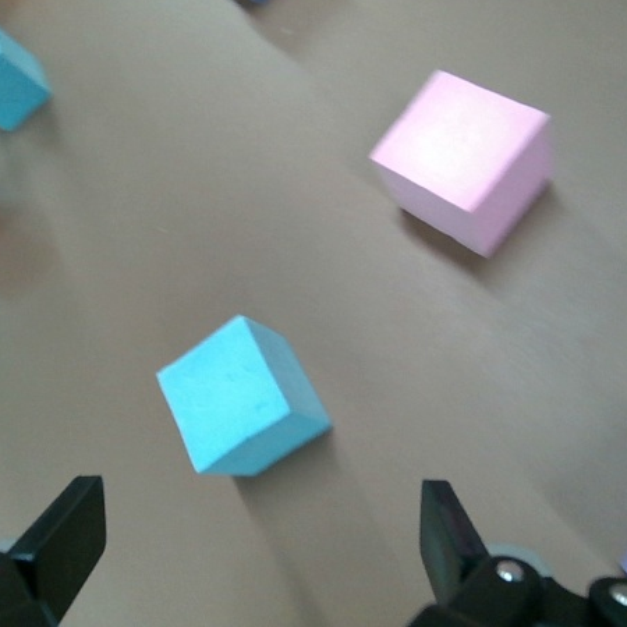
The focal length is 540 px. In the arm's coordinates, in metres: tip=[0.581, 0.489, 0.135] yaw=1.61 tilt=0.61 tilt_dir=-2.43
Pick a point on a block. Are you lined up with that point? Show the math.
Block: at (245, 404)
Spot straight below the gripper: (389, 488)
Gap right in the image ≈ -0.055 m
Gap up in the image ≈ 0.041 m
Image right, in the arm's axes = (cos(yaw), sin(yaw)) = (cos(1.61), sin(1.61)) = (-0.039, 0.999)
Image up, in the arm's axes = (-sin(yaw), cos(yaw)) = (-0.999, -0.039)
Move = gap right × image right + gap up × image up = -0.055 × (-0.039, 0.999) + 0.041 × (-0.999, -0.039) = (-0.039, -0.057) m
Target = tip + move = (0.581, 0.489) + (-0.039, -0.057) = (0.542, 0.432) m
Distance to move = √((-0.039)² + (-0.057)²) = 0.069 m
Lined up (within 0.02 m)? 0.069 ≥ 0.02, so no
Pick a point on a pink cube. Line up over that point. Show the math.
Pink cube: at (464, 160)
Spot straight below the gripper: (389, 488)
Gap right in the image ≈ 0.064 m
Gap up in the image ≈ 0.149 m
Image right, in the arm's axes = (cos(yaw), sin(yaw)) = (cos(1.61), sin(1.61)) = (-0.039, 0.999)
Image up, in the arm's axes = (-sin(yaw), cos(yaw)) = (-0.999, -0.039)
Move = gap right × image right + gap up × image up = 0.064 × (-0.039, 0.999) + 0.149 × (-0.999, -0.039) = (-0.151, 0.058) m
Target = tip + move = (0.581, 0.489) + (-0.151, 0.058) = (0.430, 0.547) m
Distance to move = √((-0.151)² + 0.058²) = 0.162 m
Lined up already (within 0.02 m)? 0.162 ≥ 0.02, so no
